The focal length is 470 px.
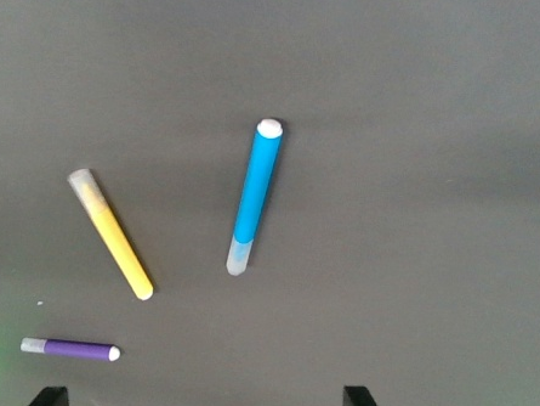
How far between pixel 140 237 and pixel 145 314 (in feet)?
0.332

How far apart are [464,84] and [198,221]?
0.195 meters

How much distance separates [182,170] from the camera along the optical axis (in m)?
0.324

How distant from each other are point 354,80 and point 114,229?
0.697 feet

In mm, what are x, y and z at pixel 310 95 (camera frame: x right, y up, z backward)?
(22, 61, -275)

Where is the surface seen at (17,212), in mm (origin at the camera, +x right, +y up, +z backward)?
(-216, -7, -384)

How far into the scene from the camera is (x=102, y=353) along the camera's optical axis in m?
0.482

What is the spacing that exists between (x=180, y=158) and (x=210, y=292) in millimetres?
131

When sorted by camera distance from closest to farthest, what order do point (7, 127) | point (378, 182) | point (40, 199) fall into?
1. point (378, 182)
2. point (7, 127)
3. point (40, 199)

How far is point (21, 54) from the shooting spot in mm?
293

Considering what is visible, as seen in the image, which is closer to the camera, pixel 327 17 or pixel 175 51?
pixel 327 17

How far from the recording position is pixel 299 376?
1.452 ft

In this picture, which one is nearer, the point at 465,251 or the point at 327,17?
the point at 327,17

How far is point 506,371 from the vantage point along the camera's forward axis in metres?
0.378

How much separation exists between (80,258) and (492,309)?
33.3 cm

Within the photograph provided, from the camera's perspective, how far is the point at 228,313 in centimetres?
40.7

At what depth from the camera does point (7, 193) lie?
0.373 metres

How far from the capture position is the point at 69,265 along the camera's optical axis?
413 millimetres

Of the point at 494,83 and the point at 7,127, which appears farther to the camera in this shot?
the point at 7,127

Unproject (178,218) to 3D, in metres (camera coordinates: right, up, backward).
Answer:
(-0.069, -0.012, -0.352)

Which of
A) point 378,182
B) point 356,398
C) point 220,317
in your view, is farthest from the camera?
point 220,317

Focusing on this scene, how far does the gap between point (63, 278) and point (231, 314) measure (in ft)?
0.544

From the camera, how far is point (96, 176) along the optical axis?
0.343 metres
